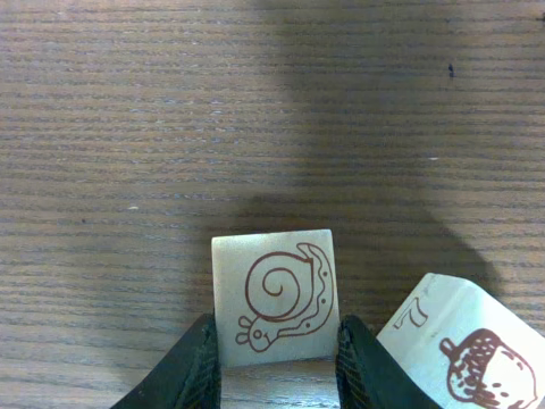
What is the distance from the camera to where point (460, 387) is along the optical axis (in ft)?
0.281

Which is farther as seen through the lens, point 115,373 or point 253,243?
point 115,373

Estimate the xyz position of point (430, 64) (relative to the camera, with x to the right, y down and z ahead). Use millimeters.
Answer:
(55, -49, 127)

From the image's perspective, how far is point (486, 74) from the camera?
4.95 inches

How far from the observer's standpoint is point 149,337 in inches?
4.66

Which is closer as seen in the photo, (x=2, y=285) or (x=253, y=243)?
(x=253, y=243)

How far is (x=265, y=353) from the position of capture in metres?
0.086

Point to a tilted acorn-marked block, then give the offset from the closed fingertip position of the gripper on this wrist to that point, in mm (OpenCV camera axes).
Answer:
(474,350), offset (48, 1, -9)

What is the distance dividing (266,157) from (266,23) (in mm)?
48

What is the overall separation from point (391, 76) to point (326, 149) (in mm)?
34

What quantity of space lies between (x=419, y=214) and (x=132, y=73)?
0.359ft

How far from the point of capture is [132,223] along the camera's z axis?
0.123 meters

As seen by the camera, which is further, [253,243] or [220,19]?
[220,19]

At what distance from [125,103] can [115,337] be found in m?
0.078

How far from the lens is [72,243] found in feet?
0.402

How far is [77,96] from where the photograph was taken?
128 mm

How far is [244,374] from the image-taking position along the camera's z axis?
4.57 inches

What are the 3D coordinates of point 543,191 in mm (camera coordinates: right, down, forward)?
(90, -4, 121)

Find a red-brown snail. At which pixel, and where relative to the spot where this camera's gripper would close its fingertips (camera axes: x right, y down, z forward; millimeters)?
(275, 298), offset (0, -12, -7)
